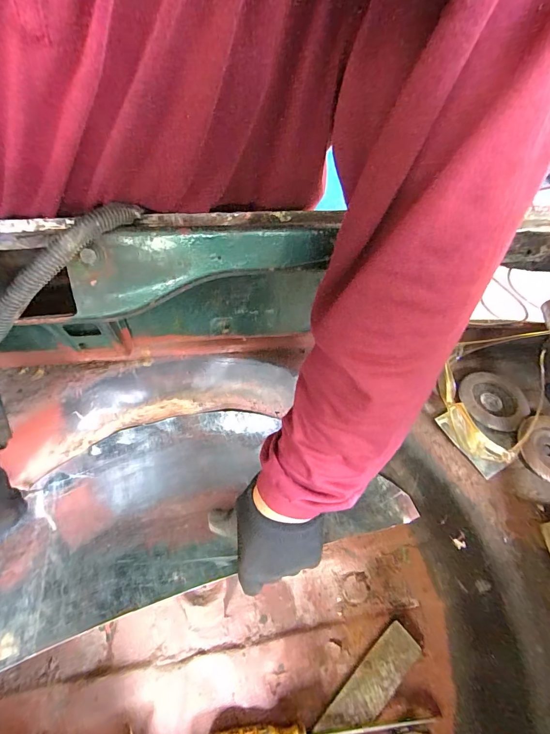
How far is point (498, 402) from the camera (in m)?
0.463
